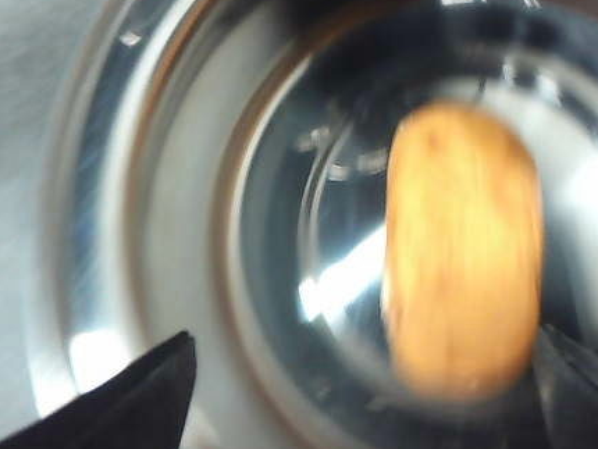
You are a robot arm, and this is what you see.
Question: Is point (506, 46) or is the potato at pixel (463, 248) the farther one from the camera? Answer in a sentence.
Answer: Seen from the camera, of point (506, 46) and the potato at pixel (463, 248) the further one is point (506, 46).

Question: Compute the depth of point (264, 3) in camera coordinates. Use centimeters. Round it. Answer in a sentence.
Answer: In camera coordinates, point (264, 3) has a depth of 19 centimeters.

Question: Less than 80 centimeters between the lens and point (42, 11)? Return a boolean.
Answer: True

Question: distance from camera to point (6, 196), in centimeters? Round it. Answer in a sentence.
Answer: From the lens, point (6, 196) is about 33 centimeters away.

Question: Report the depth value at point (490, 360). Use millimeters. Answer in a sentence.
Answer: Looking through the camera, point (490, 360) is about 179 millimeters away.

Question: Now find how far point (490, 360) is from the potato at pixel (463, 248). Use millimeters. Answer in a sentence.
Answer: The real-world distance between the potato at pixel (463, 248) and point (490, 360) is approximately 33 millimeters.

